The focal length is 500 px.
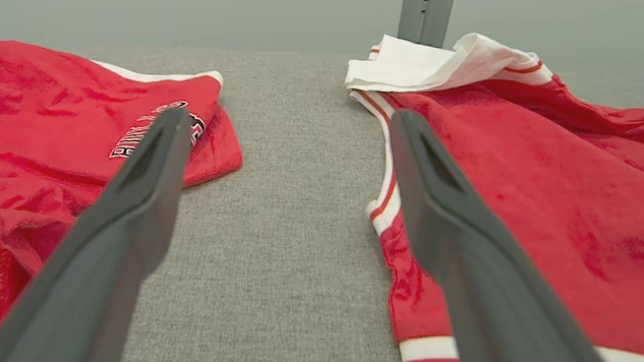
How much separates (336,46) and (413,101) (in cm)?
45.8

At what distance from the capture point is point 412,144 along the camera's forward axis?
9.7 centimetres

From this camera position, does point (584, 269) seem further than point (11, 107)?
No

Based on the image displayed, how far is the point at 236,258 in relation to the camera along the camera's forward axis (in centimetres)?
25.9

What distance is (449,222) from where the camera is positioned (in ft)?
0.267

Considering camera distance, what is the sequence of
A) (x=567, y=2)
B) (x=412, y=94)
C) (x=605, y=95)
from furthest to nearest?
(x=567, y=2)
(x=605, y=95)
(x=412, y=94)

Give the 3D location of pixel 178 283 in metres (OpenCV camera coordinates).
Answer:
(-0.070, 0.049, 0.245)

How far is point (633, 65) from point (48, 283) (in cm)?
95.3

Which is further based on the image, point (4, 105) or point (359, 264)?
point (4, 105)

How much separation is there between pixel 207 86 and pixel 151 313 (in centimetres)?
16.9

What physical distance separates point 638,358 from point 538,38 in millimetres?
661

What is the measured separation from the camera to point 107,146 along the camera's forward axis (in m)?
0.304

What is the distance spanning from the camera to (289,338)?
232mm

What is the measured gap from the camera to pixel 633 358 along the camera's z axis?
0.772 ft

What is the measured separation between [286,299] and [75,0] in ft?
2.188

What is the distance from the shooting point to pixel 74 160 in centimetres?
28.6

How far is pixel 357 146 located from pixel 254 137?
0.070 m

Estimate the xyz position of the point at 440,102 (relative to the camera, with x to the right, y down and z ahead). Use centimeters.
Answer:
(8.1, -5.5, 34.6)

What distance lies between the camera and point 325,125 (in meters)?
0.356

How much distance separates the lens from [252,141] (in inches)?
13.09

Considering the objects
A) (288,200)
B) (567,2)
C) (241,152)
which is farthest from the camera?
(567,2)

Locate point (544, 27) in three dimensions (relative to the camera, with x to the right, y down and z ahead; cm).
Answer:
(34.6, -23.8, 77.7)
